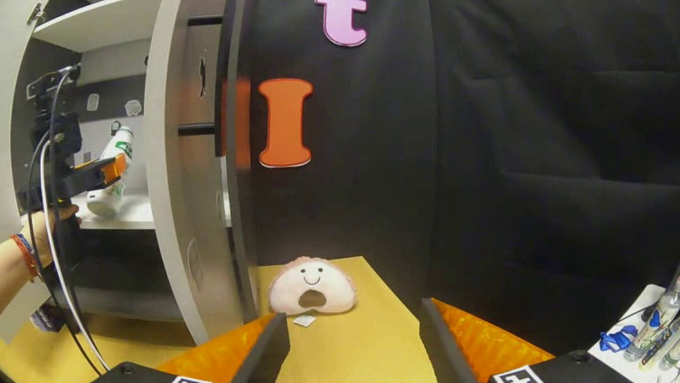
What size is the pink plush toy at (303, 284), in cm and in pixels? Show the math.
Physical span: about 20.6 cm
Opposite edges: (270, 286), (352, 283)
Span in pixels = sqrt((352 - 270)^2 + (286 - 283)^2) = 82 px
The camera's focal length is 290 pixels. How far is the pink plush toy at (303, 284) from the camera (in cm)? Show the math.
Distance from the camera = focal length * physical span / span in pixels = 290 * 20.6 / 82 = 72.9 cm
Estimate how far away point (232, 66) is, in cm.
38.2
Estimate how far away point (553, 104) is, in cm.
69.3
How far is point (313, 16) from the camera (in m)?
0.888
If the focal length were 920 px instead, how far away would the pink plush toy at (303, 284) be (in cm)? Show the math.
Distance from the camera = focal length * physical span / span in pixels = 920 * 20.6 / 82 = 231.1 cm
